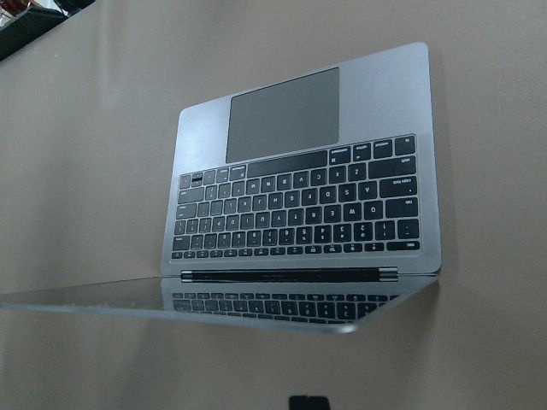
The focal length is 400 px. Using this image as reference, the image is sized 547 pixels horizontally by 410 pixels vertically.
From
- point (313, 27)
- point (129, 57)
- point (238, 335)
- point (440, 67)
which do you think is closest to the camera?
point (440, 67)

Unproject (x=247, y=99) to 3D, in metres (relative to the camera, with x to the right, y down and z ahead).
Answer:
(-0.031, -0.120, 0.455)

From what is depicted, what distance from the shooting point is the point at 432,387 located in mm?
295

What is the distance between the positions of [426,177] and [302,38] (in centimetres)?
22.3

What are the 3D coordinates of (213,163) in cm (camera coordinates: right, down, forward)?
(-7.1, -4.6, 45.6)

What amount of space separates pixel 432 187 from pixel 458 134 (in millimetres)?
52

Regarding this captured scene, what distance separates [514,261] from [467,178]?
0.239ft

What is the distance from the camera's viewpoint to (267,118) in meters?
0.432

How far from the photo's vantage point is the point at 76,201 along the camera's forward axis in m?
0.592

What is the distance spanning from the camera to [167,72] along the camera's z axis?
55.7 centimetres

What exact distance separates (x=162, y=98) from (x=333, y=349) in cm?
39.9

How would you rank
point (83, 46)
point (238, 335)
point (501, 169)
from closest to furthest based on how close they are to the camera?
point (501, 169)
point (238, 335)
point (83, 46)

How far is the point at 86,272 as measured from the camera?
0.539m

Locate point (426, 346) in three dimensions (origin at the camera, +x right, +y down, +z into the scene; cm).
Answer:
(11.7, 11.0, 30.4)

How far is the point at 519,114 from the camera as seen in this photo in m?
0.312

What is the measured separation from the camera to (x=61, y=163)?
2.104 ft

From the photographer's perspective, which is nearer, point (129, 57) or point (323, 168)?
point (323, 168)

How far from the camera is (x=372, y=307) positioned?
0.580ft

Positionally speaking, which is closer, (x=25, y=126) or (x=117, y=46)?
(x=117, y=46)

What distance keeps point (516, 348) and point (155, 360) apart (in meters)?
0.349

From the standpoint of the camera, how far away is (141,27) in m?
0.621

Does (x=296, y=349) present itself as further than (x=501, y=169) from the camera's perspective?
Yes

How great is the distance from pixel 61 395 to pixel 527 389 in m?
0.518
